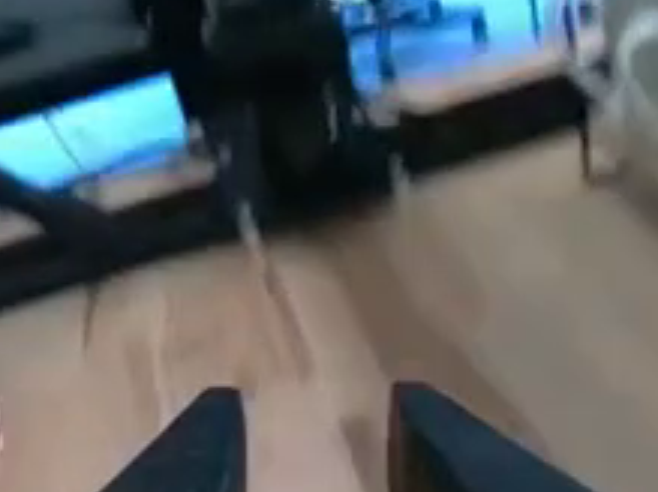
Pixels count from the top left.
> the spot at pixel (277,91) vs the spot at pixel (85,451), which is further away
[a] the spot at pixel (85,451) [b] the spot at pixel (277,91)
[b]
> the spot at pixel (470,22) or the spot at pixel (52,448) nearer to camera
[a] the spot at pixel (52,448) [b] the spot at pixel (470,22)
[a]
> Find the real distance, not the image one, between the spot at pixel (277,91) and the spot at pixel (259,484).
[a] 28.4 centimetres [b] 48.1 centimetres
[a]
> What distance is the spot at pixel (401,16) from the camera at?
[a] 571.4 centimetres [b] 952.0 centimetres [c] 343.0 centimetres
[c]
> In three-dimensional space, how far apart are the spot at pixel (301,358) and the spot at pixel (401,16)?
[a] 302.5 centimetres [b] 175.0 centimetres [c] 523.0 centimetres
[a]
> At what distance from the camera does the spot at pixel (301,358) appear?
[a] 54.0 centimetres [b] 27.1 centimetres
[a]
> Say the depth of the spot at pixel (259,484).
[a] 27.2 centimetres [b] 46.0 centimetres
[b]
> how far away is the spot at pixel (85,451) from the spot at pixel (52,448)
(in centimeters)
2.2 centimetres
